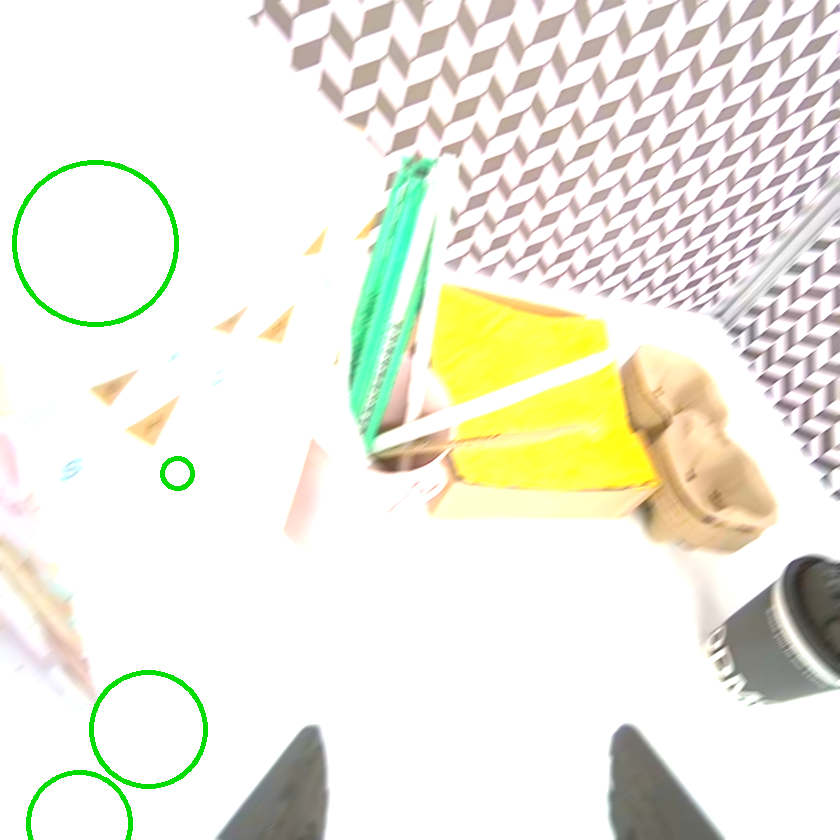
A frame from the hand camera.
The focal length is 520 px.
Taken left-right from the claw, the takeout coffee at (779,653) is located 23.4cm to the right.
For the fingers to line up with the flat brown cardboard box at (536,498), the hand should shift 7.0cm to the right.
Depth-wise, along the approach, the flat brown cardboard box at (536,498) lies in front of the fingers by 31.7cm.
